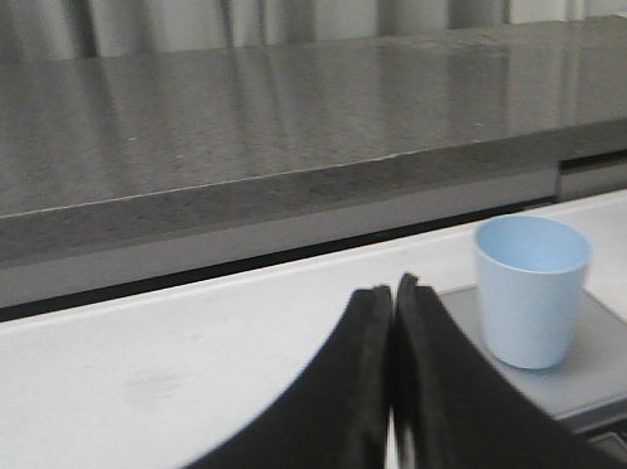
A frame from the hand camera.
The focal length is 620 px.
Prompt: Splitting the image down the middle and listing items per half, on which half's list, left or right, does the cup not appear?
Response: Left.

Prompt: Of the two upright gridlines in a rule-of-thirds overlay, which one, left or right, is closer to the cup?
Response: Right.

